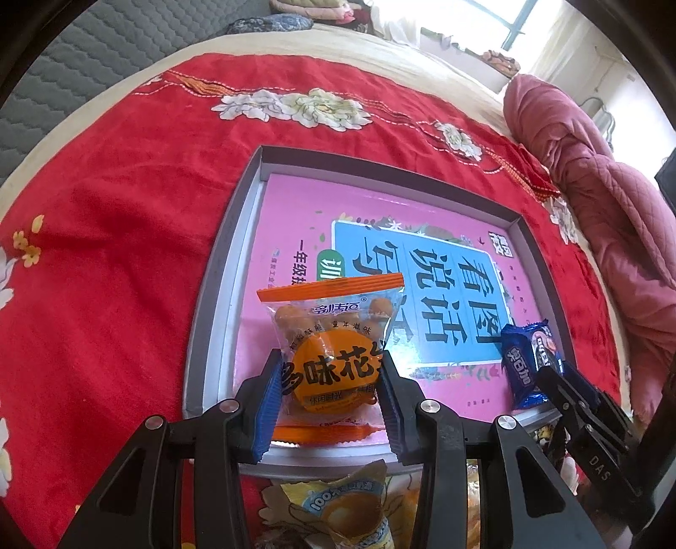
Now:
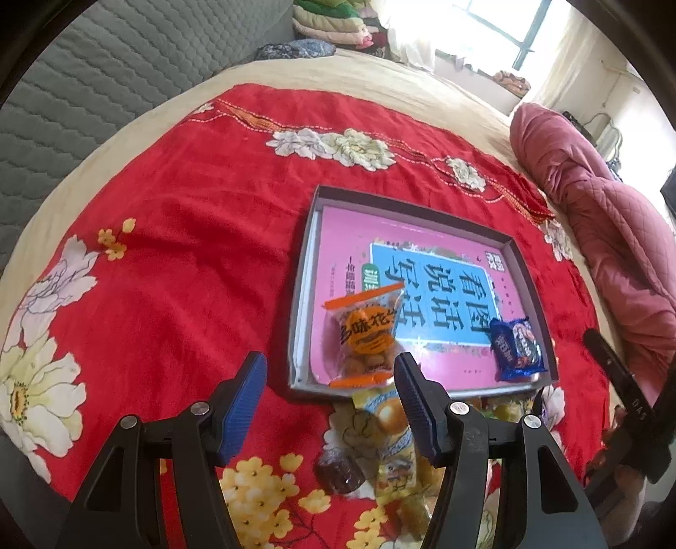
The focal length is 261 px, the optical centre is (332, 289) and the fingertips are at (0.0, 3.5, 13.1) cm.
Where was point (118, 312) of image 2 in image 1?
[27, 333]
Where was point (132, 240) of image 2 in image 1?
[43, 240]
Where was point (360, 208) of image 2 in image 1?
[321, 175]
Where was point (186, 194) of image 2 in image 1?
[102, 176]
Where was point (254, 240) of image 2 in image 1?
[164, 226]
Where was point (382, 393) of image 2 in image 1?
[333, 487]
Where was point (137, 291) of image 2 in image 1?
[43, 305]
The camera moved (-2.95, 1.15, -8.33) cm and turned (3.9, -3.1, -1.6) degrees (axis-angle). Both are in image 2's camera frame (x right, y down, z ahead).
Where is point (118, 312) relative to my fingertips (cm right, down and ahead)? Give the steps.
Same point in image 1: (27, 333)
Lens distortion: too large to triangulate
Depth by eye ≈ 17.6 cm
Right of the camera ≈ -19.3 cm
Down from the camera ≈ 2.1 cm
Offset = (right, down, depth) - fingertips = (-19.3, 2.1, 17.6) - (0.0, 3.5, 13.1) = (-19.3, -1.4, 4.5) cm
Between the fingers? no
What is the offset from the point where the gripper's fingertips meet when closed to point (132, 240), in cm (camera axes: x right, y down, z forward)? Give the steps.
Same point in image 1: (43, 240)
Lens distortion: too large to triangulate
Depth by eye ≈ 21.1 cm
Right of the camera ≈ -21.0 cm
Down from the camera ≈ -5.2 cm
Offset = (right, down, depth) - fingertips = (-21.0, -5.2, 21.1) - (0.0, 3.5, 13.1) = (-21.0, -8.7, 8.0) cm
Between the fingers? no
